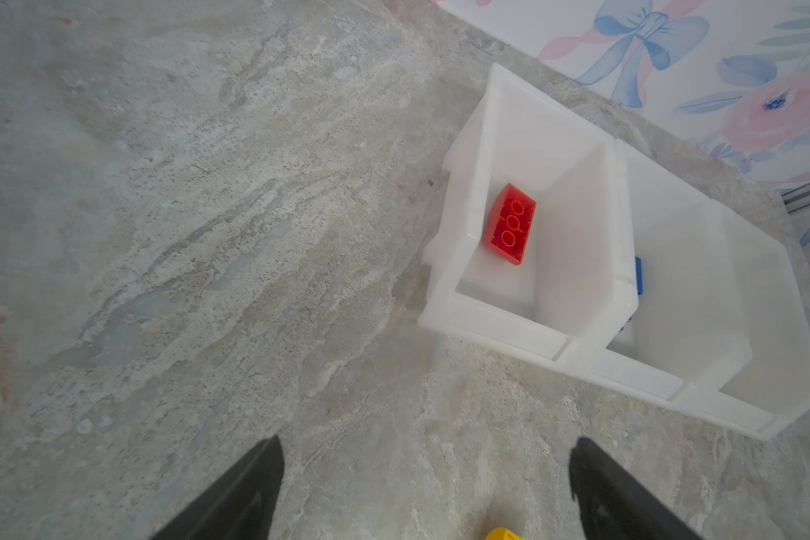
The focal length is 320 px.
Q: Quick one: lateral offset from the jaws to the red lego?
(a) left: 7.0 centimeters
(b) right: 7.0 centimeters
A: (b) right: 7.0 centimeters
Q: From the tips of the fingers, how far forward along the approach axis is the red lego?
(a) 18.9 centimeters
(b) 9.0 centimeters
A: (a) 18.9 centimeters
